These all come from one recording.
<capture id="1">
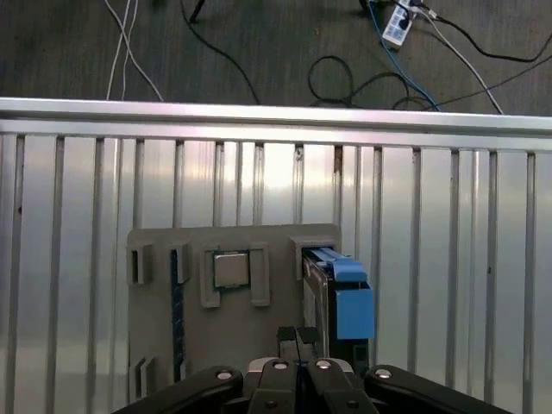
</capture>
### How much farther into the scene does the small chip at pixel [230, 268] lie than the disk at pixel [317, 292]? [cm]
approx. 10.6cm

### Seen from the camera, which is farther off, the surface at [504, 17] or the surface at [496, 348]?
the surface at [504, 17]

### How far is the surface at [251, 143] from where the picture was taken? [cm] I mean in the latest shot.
approx. 34.4cm

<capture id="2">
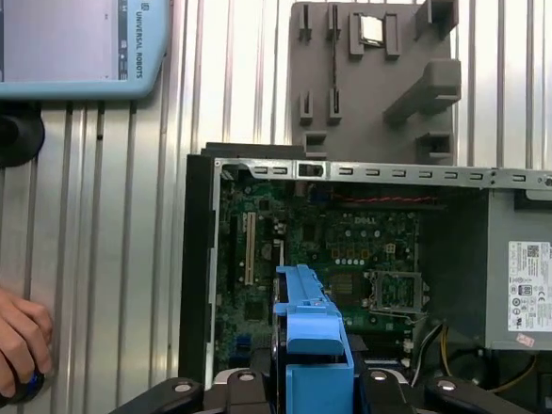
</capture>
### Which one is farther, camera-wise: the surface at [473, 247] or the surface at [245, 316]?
the surface at [245, 316]

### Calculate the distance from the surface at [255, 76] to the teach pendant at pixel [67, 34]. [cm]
approx. 23.1cm

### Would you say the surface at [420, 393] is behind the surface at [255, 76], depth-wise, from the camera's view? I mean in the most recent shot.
no

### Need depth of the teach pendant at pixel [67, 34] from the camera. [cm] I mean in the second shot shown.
approx. 45.0cm

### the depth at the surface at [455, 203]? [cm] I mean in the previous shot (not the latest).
approx. 35.1cm

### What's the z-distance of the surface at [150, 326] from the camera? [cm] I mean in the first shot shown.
approx. 33.0cm

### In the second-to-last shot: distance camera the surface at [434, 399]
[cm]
approx. 9.8cm

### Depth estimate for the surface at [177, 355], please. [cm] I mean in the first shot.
approx. 31.1cm

